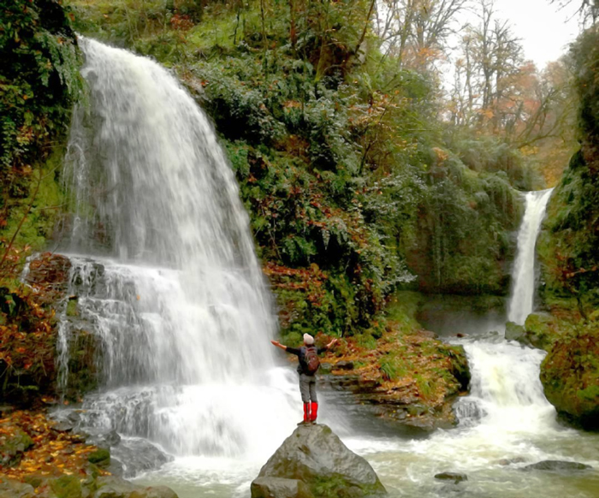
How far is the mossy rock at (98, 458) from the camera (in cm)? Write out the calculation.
Edge pixels: (87, 457), (110, 458)
True size ≈ 28.4 cm
Size in pixels = √((110 − 87)² + (458 − 457)²) = 23 px
Focal length ≈ 480 px
Distance from the camera = focal length × true size ÷ size in pixels = 480 × 28.4 ÷ 23 = 592.7 cm
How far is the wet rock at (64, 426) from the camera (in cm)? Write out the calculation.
Edge pixels: (52, 426), (73, 426)
True size ≈ 28.8 cm
Size in pixels = 73 − 52 = 21 px
Distance from the camera = focal length × true size ÷ size in pixels = 480 × 28.8 ÷ 21 = 658.3 cm
